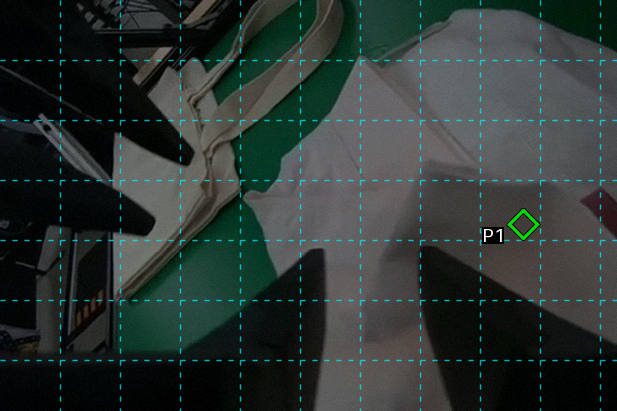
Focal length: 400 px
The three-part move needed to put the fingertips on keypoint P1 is 4.7 cm to the right, 0.5 cm up and 1.7 cm forward.
